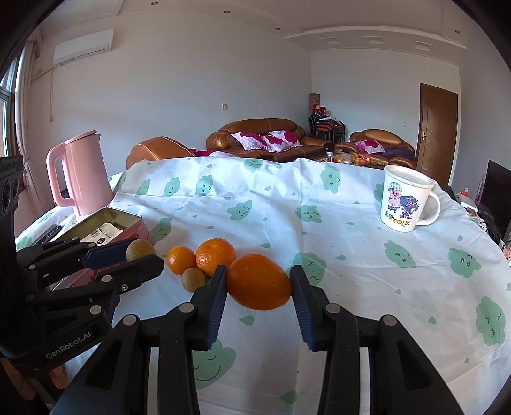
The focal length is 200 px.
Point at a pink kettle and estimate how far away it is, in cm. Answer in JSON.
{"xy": [93, 188], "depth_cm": 37.9}
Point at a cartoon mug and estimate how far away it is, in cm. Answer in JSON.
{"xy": [407, 189], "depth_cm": 23.8}
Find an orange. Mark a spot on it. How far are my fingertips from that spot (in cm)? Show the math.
Where the fingertips would meet: pixel (259, 274), depth ≈ 12.9 cm
Orange: pixel (258, 282), depth ≈ 10.5 cm
Forward = object depth − fingertip depth = 10.5 − 12.9 = -2.4 cm
Right of the fingertips ≈ -0.1 cm
Down from the fingertips ≈ -0.1 cm
Distance = √(forward² + right² + down²) = √((-2.4)² + (-0.1)² + (-0.1)²) = 2.4 cm
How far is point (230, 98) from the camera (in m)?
2.646
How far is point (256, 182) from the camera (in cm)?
41.8
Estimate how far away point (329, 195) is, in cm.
38.2
